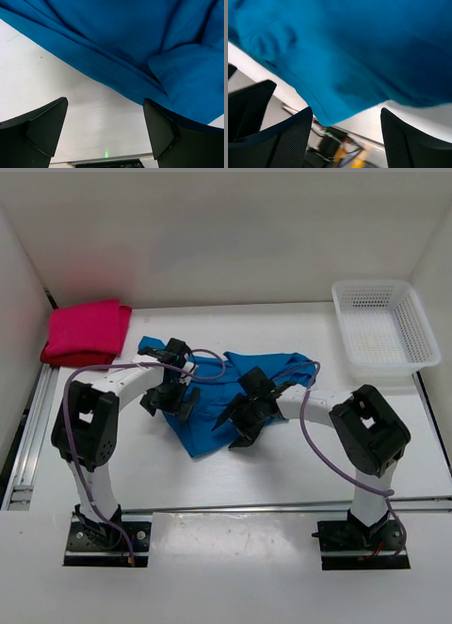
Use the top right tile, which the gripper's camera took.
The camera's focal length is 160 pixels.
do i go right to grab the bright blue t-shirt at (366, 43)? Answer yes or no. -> Yes
